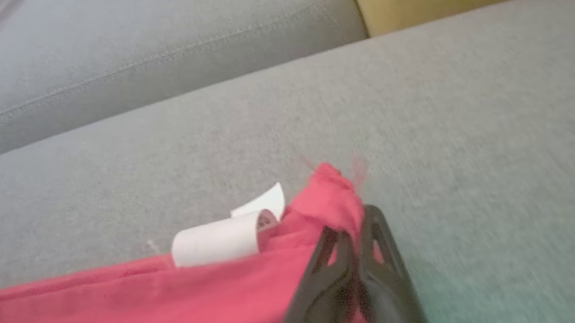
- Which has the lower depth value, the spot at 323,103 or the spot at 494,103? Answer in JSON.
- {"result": "spot at 494,103"}
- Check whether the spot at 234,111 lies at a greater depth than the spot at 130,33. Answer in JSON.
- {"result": false}
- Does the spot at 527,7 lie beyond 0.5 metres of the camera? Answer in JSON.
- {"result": false}
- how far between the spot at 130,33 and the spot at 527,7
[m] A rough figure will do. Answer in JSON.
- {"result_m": 0.43}
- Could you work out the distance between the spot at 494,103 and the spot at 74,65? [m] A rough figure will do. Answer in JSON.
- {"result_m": 0.47}
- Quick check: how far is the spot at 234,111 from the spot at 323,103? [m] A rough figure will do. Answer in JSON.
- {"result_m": 0.07}
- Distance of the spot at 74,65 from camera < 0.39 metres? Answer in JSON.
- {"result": false}
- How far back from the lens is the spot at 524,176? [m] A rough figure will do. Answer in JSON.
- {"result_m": 0.16}
